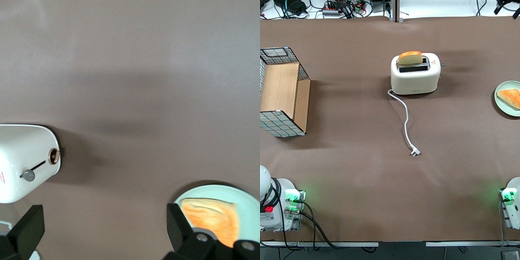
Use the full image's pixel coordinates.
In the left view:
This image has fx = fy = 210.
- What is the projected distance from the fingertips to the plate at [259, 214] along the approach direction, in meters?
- Roughly 0.250 meters.
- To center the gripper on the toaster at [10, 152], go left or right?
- My answer: left.
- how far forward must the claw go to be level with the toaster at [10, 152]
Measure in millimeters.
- 237 millimeters more.
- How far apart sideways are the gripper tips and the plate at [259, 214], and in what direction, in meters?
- Looks like 0.291 meters to the right.
